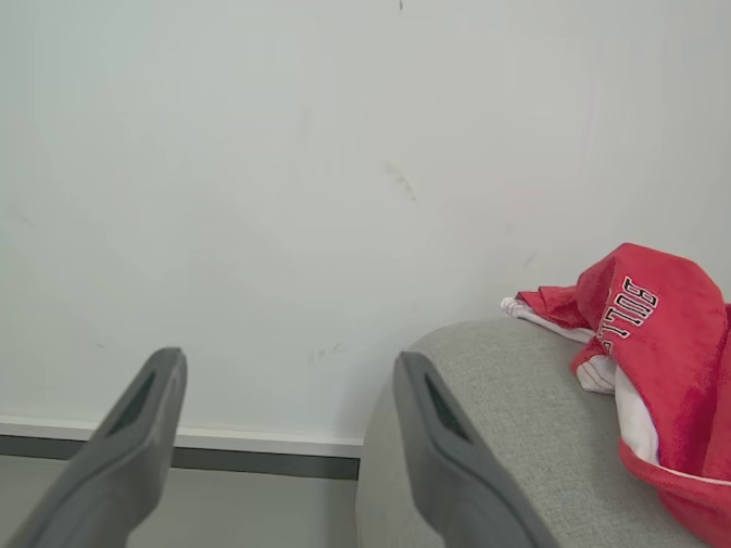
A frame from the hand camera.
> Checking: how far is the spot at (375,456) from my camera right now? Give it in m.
0.488 metres
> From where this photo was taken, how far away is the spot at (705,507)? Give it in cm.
25.9 centimetres
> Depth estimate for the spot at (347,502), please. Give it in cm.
70.4 centimetres
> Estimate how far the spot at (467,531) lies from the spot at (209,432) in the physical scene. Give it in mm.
697 millimetres
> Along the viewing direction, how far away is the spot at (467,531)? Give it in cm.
6.9 centimetres
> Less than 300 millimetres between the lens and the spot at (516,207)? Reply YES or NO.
NO
